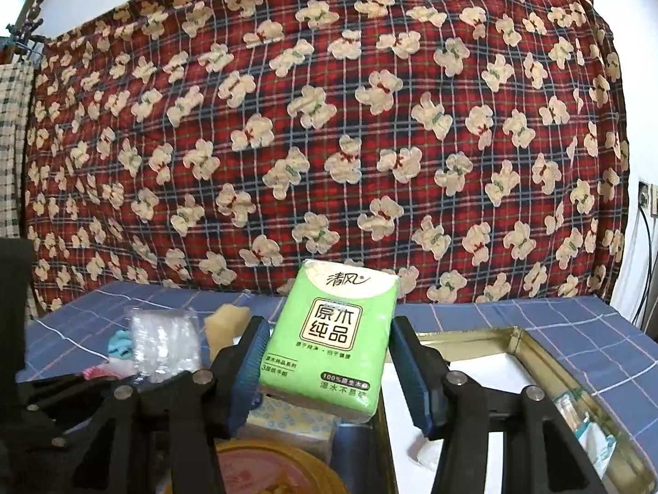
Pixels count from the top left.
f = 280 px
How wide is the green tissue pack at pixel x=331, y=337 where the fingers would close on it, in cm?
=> 4.6 cm
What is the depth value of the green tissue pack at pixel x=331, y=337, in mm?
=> 106 mm
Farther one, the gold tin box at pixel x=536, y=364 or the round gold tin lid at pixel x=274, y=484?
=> the gold tin box
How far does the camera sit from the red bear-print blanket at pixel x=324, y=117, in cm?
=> 40.4 cm
